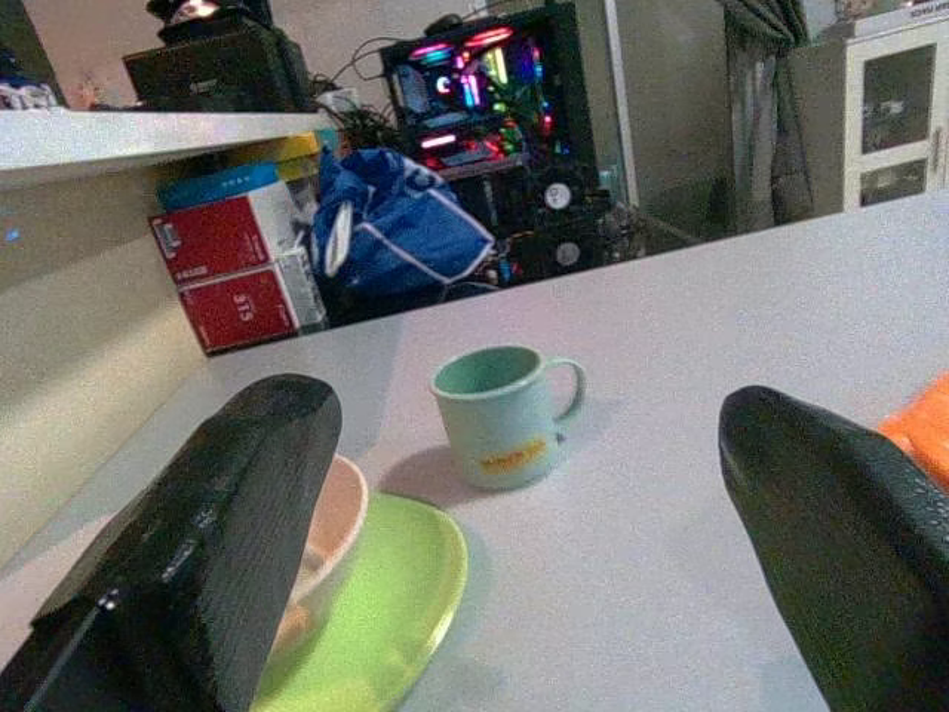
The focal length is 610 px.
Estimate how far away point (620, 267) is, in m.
0.821
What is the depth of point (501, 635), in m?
0.301
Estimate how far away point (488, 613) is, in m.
0.316
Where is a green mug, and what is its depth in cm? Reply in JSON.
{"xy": [506, 416], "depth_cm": 38.7}
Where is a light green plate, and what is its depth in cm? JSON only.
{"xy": [386, 602], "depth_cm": 33.0}
